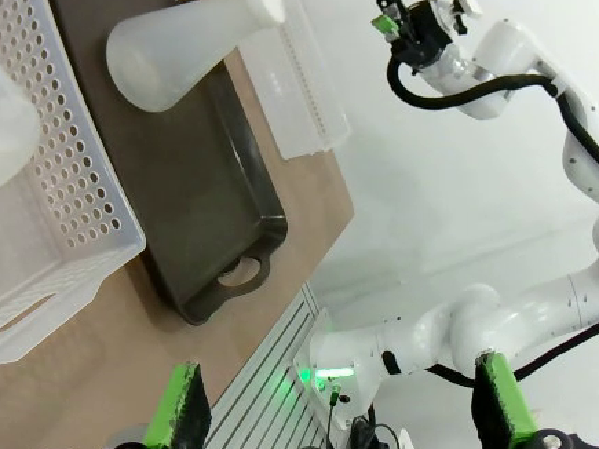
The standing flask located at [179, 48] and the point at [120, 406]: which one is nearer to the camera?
the point at [120, 406]
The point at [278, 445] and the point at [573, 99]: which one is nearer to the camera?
the point at [573, 99]
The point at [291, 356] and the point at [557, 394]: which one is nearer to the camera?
the point at [291, 356]
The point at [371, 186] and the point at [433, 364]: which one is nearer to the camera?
the point at [433, 364]
